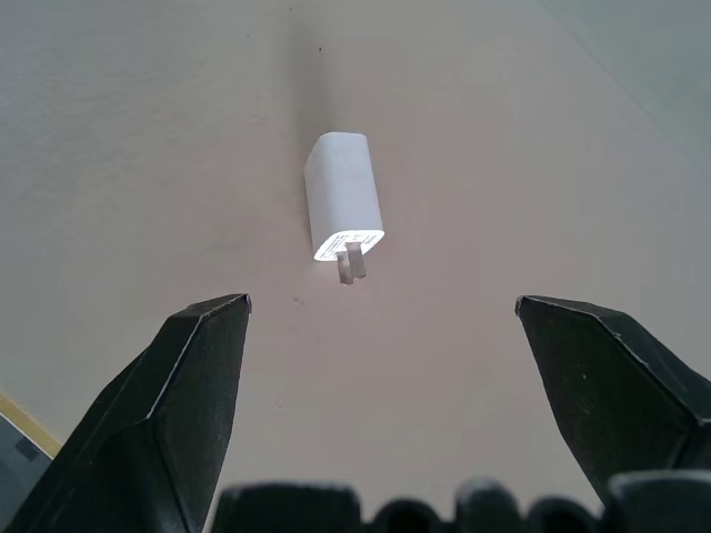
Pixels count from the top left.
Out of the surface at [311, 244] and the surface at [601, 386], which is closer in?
the surface at [601, 386]
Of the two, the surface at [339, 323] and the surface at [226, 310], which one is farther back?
the surface at [339, 323]
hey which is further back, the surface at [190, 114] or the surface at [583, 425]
the surface at [190, 114]
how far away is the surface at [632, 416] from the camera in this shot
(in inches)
2.6 inches
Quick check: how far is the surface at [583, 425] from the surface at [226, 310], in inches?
2.8 inches
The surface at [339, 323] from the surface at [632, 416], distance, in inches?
6.2 inches
